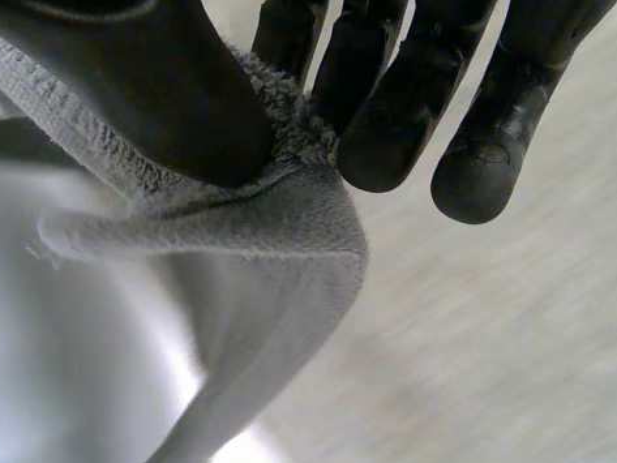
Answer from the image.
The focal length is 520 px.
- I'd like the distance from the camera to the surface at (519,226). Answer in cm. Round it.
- It's 48 cm away.
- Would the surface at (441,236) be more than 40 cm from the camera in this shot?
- yes
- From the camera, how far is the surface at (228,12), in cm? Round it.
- The surface at (228,12) sits about 56 cm away.
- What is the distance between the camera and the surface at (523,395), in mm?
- Roughly 484 mm.
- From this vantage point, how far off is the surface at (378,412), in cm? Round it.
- Approximately 52 cm.
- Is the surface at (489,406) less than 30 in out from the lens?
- yes
